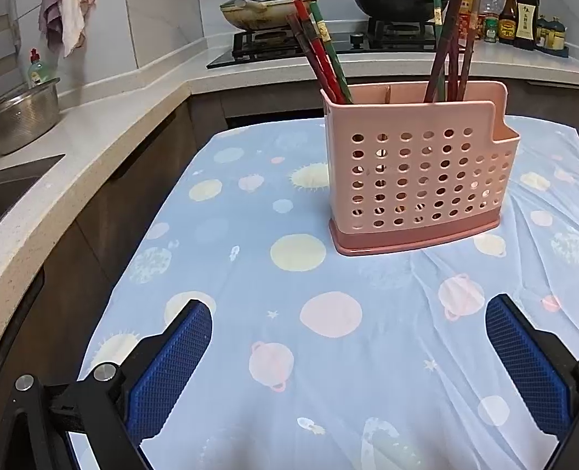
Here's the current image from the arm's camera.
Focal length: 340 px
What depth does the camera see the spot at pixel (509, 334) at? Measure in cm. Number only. 8.6
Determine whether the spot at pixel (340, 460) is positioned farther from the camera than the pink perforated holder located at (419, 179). No
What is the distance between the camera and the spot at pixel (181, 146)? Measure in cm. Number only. 78.2
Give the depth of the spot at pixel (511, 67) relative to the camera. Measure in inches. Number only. 25.8
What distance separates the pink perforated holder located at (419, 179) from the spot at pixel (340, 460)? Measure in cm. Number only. 22.7
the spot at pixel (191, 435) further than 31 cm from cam No
